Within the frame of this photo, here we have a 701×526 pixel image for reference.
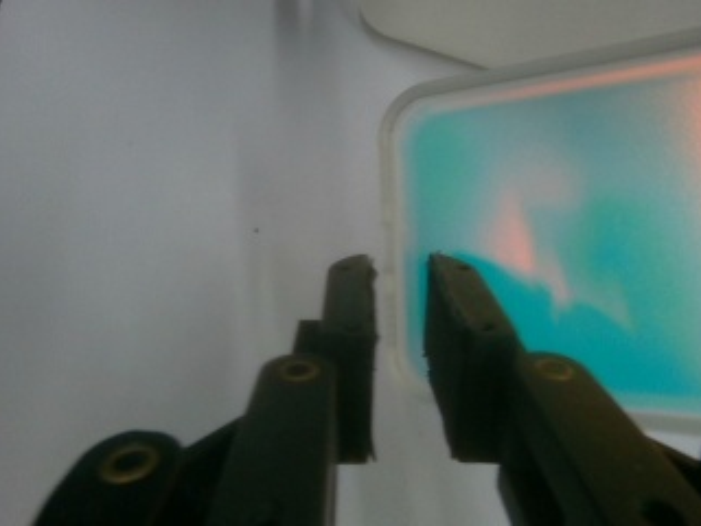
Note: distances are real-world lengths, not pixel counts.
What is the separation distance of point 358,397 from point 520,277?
56 millimetres

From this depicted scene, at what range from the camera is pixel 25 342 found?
0.429 ft

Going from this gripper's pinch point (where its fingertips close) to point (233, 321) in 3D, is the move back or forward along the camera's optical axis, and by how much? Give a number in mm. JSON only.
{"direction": "forward", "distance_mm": 41}

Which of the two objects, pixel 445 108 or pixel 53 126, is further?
pixel 53 126

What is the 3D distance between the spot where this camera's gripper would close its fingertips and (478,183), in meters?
0.038

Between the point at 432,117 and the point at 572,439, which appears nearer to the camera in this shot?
the point at 572,439

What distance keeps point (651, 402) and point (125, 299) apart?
140mm

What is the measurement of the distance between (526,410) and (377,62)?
188 millimetres

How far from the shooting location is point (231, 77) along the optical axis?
18.5 cm

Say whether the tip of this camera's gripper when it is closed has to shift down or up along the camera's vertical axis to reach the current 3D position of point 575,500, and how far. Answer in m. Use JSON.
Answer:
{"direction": "down", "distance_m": 0.018}

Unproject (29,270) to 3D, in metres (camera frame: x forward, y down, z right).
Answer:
(0.138, 0.002, -0.093)

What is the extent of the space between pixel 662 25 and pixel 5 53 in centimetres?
26.4

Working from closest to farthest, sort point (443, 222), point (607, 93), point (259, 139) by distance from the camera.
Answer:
point (607, 93) < point (443, 222) < point (259, 139)

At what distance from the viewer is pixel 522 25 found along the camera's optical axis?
21.3 cm

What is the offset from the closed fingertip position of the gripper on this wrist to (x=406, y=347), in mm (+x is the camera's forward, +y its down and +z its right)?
(28, 16, 6)

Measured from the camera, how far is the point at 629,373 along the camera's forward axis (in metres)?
0.101

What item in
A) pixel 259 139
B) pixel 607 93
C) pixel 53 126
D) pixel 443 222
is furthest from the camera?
pixel 259 139

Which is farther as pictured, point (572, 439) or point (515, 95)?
point (515, 95)

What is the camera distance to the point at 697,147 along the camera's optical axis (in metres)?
0.095

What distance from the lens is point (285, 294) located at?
0.532ft

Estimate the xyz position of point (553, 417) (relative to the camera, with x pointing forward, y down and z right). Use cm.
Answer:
(6.1, 2.0, 2.6)

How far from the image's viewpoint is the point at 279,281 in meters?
0.163

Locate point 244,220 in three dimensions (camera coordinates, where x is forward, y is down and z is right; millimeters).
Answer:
(167, -15, -37)

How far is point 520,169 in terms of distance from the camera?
0.372 ft

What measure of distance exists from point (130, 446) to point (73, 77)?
0.149 m

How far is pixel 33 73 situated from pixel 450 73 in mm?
174

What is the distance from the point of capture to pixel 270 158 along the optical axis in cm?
17.9
